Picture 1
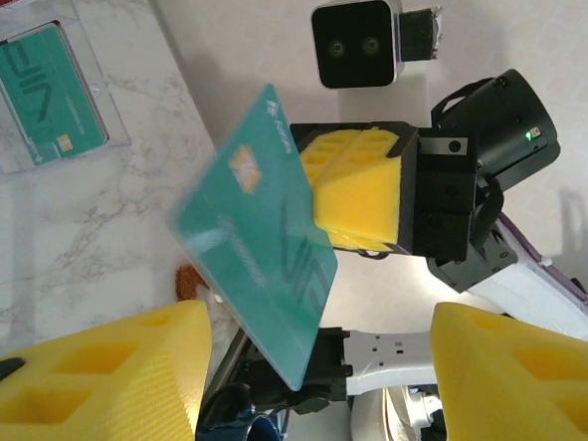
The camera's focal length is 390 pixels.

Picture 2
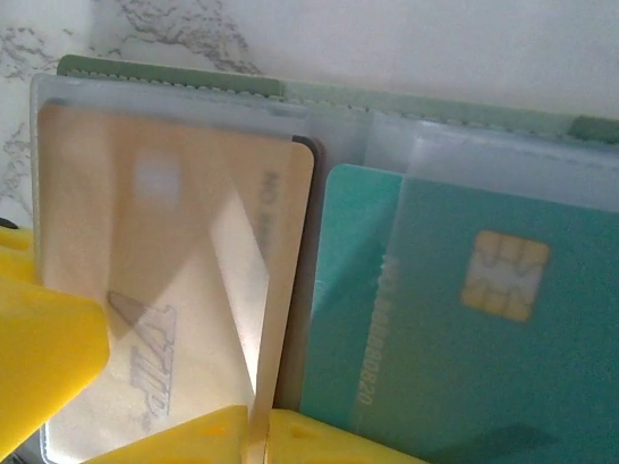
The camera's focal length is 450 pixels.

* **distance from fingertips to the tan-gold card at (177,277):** 3.7 centimetres
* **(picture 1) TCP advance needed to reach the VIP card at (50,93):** 19.9 centimetres
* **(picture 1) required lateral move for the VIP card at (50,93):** left
